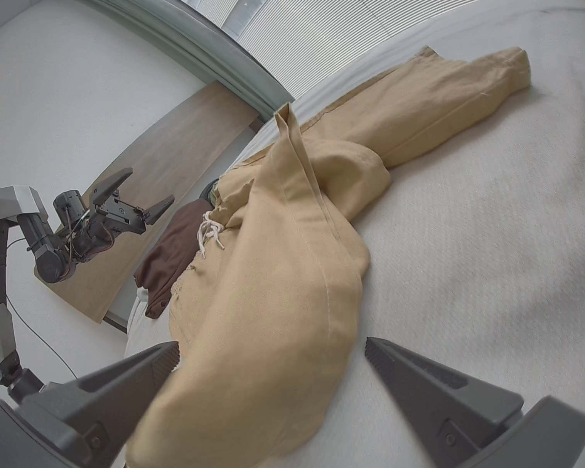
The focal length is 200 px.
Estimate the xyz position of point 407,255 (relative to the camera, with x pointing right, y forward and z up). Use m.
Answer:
(0.057, 0.091, -0.010)

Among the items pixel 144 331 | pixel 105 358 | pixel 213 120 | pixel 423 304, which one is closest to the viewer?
pixel 423 304

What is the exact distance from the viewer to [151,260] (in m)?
0.412

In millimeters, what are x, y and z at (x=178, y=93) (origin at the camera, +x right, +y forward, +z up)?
(-708, 1006, 922)

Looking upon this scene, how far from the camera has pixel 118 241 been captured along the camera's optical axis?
67.1cm

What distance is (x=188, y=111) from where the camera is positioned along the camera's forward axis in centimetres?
95.8

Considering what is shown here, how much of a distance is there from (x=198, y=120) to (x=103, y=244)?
1.037m

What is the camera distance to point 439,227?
8.7 centimetres

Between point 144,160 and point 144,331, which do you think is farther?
point 144,160

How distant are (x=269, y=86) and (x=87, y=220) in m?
1.238

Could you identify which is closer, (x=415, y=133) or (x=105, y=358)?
(x=415, y=133)

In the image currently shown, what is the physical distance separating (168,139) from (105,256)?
0.661 meters

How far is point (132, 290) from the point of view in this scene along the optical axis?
715mm

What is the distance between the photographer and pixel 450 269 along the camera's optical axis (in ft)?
0.237

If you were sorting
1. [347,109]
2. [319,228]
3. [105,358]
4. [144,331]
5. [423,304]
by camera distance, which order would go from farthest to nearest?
[105,358]
[144,331]
[347,109]
[319,228]
[423,304]

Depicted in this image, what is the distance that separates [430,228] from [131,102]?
4.730ft

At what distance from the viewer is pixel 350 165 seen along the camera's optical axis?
127mm

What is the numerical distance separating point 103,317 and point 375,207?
1015 millimetres

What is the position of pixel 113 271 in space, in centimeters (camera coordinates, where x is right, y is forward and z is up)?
(-75.2, 63.5, -15.1)

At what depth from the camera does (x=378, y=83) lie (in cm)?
25.2

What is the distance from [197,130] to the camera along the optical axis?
38.63 inches

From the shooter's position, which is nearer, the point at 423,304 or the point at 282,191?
the point at 423,304

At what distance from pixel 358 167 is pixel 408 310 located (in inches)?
3.57
